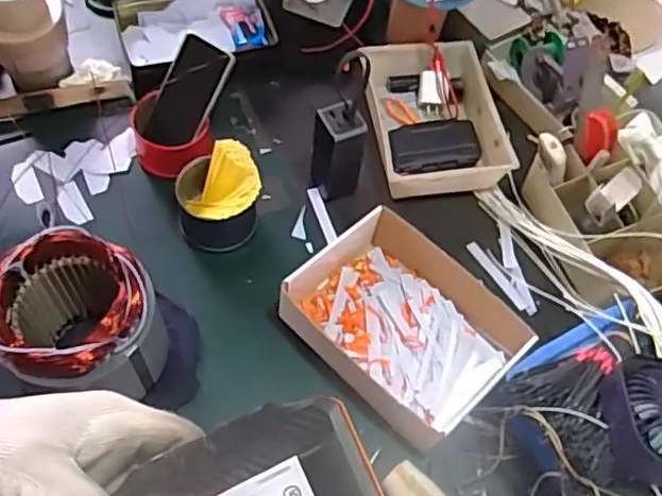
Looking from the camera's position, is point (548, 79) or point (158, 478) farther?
point (548, 79)

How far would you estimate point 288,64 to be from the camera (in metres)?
1.023

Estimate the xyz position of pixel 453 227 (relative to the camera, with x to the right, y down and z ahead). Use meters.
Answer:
(0.167, -0.027, 0.914)

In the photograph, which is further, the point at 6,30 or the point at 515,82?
the point at 515,82

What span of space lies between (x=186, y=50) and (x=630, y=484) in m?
0.720

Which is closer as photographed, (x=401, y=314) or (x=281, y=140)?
(x=401, y=314)

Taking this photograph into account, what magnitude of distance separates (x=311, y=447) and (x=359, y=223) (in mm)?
542

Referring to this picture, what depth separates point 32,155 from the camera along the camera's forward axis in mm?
891

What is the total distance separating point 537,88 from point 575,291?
0.356 metres

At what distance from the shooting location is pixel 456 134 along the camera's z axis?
3.114 feet

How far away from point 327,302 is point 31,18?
1.783ft

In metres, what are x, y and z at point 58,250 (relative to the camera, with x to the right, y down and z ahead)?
(-0.270, 0.002, 0.635)

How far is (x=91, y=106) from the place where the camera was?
0.935m

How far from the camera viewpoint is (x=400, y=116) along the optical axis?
1010 mm

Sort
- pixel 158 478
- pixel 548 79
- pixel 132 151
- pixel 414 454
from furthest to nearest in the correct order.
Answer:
pixel 548 79, pixel 132 151, pixel 414 454, pixel 158 478

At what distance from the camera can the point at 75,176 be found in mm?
885

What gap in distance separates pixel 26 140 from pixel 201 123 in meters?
0.268

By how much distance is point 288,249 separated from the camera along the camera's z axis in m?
0.850

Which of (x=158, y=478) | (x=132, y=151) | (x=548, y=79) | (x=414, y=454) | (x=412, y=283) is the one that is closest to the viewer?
(x=158, y=478)

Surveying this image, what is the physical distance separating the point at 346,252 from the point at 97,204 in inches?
13.62

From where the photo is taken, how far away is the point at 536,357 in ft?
2.359

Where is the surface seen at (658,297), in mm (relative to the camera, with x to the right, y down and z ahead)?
(376, 59, 773)

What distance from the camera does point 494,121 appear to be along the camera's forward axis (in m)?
0.939
